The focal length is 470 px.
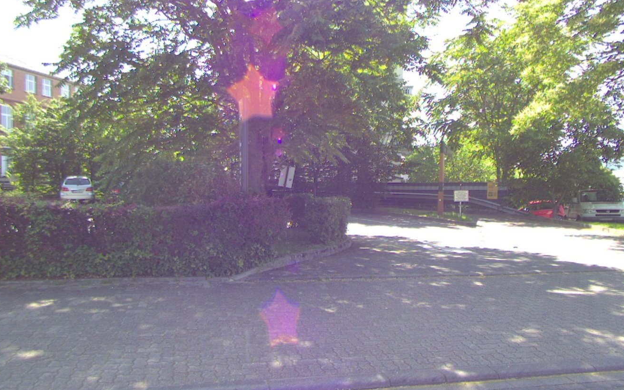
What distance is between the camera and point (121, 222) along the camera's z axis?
6.49 metres

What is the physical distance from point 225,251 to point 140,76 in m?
4.04

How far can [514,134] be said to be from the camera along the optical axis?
21.2 metres

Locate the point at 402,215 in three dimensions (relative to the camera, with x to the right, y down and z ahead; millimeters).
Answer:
(3958, 877, 20805)

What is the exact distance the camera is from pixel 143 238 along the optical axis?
6.58 metres

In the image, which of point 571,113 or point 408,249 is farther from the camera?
point 571,113

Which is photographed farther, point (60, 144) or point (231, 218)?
point (60, 144)

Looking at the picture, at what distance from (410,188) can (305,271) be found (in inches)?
850

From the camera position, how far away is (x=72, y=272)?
6.33m

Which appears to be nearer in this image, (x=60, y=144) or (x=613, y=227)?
(x=613, y=227)

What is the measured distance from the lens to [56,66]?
32.1 ft

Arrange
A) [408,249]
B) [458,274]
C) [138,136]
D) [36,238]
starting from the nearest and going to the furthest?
[36,238]
[458,274]
[408,249]
[138,136]

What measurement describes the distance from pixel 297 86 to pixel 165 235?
13.6 feet

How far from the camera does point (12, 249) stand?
6.09 m

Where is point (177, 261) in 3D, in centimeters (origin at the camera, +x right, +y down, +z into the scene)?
(-197, 93, 670)

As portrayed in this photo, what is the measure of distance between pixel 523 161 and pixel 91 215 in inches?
957

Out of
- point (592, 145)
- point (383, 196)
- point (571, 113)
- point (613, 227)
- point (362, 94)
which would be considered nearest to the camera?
point (362, 94)

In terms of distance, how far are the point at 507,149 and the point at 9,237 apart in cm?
2109

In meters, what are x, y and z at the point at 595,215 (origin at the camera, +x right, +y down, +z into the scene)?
(12.15, 0.85, 20.85)

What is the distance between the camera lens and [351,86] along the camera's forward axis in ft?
27.5

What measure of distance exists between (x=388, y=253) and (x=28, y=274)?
6470mm

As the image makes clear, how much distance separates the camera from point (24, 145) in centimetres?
3127

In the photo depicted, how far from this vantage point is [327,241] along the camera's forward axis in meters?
10.1
